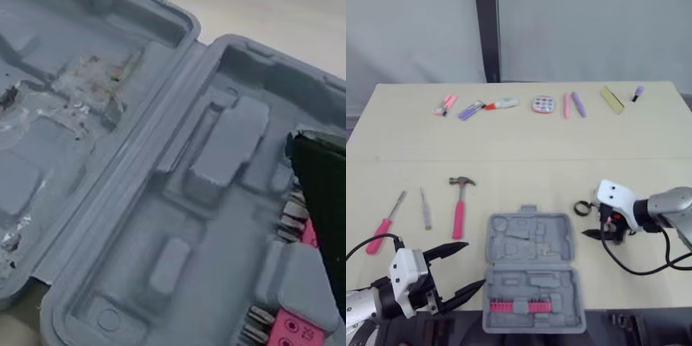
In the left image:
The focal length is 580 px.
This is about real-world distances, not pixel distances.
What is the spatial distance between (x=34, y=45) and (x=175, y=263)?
0.131 meters

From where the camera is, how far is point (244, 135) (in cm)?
27.5

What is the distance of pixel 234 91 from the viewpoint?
0.303m

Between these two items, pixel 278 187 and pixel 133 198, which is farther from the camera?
pixel 278 187

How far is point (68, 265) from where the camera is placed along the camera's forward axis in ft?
0.680

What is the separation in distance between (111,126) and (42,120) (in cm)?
3.2

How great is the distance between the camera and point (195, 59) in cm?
30.1

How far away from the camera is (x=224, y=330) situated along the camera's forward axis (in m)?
0.217

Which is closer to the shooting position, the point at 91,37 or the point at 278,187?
the point at 278,187

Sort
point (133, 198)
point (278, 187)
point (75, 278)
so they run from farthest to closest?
point (278, 187) > point (133, 198) > point (75, 278)

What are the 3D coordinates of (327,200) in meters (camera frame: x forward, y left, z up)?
(0.098, -0.023, -0.004)

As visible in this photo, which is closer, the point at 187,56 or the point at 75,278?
the point at 75,278

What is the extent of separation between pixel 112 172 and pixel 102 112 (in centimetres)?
4.3

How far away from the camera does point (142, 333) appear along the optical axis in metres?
0.207

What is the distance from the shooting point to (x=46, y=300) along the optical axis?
195 millimetres

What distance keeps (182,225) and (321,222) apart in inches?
5.55

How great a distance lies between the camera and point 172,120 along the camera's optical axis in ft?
0.876

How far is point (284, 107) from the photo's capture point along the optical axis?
1.010 feet

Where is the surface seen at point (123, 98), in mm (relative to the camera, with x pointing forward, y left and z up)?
(278, 24, 35)

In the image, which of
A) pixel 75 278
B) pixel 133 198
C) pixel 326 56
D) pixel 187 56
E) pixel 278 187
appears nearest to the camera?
pixel 75 278

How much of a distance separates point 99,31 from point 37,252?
0.145 m

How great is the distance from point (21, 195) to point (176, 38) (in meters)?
0.135

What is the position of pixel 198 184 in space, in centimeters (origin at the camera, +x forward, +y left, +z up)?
(25.2, -0.9, -0.4)
